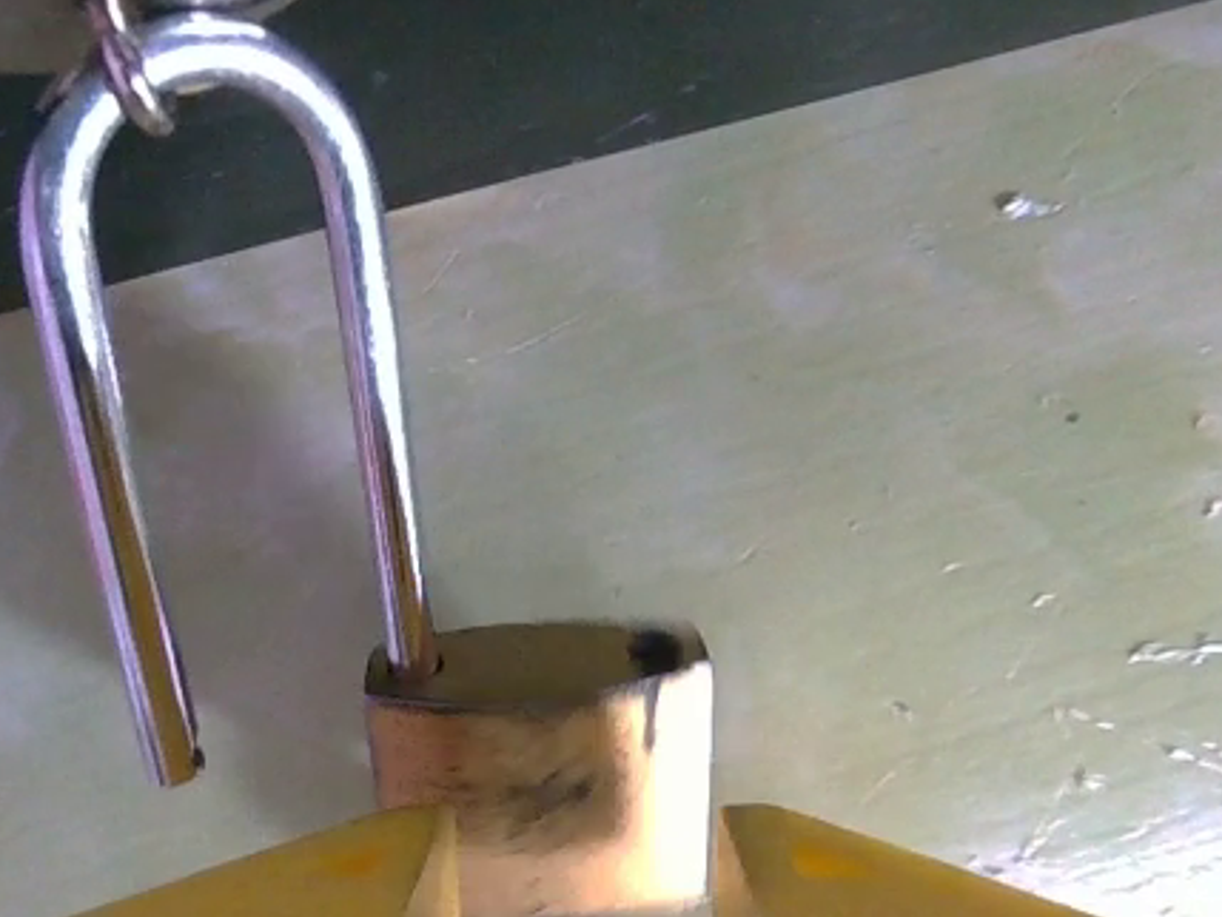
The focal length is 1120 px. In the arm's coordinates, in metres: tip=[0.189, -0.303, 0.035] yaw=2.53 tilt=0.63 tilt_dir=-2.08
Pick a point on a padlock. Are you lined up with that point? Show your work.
Padlock: pixel (542, 744)
Spot straight below the gripper: (585, 786)
Offset right in the image ≈ -0.003 m
Offset up in the image ≈ 0.004 m
Image right, in the arm's axes = (cos(yaw), sin(yaw)) = (cos(2.53), sin(2.53)) = (-0.819, 0.574)
Image up, in the arm's axes = (-sin(yaw), cos(yaw)) = (-0.574, -0.819)
Move = offset right × image right + offset up × image up = -0.003 × (-0.819, 0.574) + 0.004 × (-0.574, -0.819) = (0.000, -0.005) m
New position = tip + move = (0.189, -0.303) + (0.000, -0.005) = (0.189, -0.308) m
Length of the move = √(0.000² + (-0.005)²) = 0.005 m
Lined up (within 0.02 m)? 0.005 < 0.02, so yes
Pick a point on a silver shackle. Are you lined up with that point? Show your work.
Silver shackle: pixel (89, 417)
Spot straight below the gripper: (585, 786)
Offset right in the image ≈ -0.030 m
Offset up in the image ≈ 0.029 m
Image right, in the arm's axes = (cos(yaw), sin(yaw)) = (cos(2.53), sin(2.53)) = (-0.819, 0.574)
Image up, in the arm's axes = (-sin(yaw), cos(yaw)) = (-0.574, -0.819)
Move = offset right × image right + offset up × image up = -0.030 × (-0.819, 0.574) + 0.029 × (-0.574, -0.819) = (0.008, -0.041) m
New position = tip + move = (0.189, -0.303) + (0.008, -0.041) = (0.197, -0.344) m
Length of the move = √(0.008² + (-0.041)²) = 0.042 m
Lined up (within 0.02 m)? 0.042 ≥ 0.02, so no
